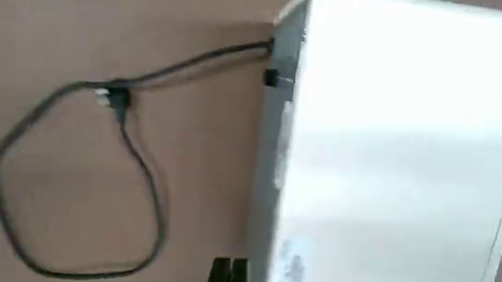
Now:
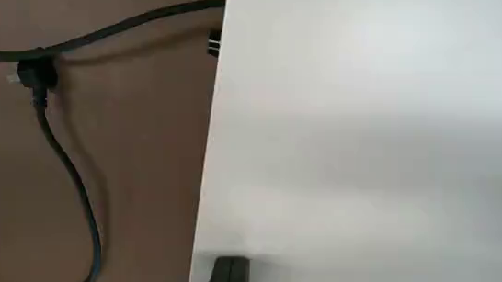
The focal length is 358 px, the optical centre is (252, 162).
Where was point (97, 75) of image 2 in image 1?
[162, 97]
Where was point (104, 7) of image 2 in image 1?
[169, 47]
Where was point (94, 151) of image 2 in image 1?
[158, 154]
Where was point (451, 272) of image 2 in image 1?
[425, 212]
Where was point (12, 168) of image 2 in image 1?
[94, 170]
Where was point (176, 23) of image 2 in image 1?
[222, 57]
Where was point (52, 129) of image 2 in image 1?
[126, 139]
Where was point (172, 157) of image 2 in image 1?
[218, 157]
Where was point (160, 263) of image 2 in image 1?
[208, 240]
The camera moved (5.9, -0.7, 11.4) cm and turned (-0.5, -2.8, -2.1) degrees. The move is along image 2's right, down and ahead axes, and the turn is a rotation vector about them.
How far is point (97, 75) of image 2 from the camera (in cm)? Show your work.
Same point in image 1: (162, 97)
Lens distortion: small
Corrected for the turn = (162, 97) rotated by (0.5, 2.8, 2.1) degrees = (183, 92)
Disparity in x = 183 − 97 = 86 px
Pixels from centre = 183 − 252 = -69 px
Depth = (focal length × move right − pixels from centre × move ahead) ÷ disparity = (358 × 5.9 − (-69) × 11.4) ÷ 86 = (2112.2 − (-786.6)) ÷ 86 = 2898.8 ÷ 86 = 33.7 cm
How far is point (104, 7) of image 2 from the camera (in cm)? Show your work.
Same point in image 1: (169, 47)
Lens distortion: small
Corrected for the turn = (169, 47) rotated by (0.5, 2.8, 2.1) degrees = (191, 42)
Disparity in x = 191 − 104 = 87 px
Pixels from centre = 191 − 252 = -61 px
Depth = (focal length × move right − pixels from centre × move ahead) ÷ disparity = (358 × 5.9 − (-61) × 11.4) ÷ 87 = (2112.2 − (-695.4)) ÷ 87 = 2807.6 ÷ 87 = 32.3 cm
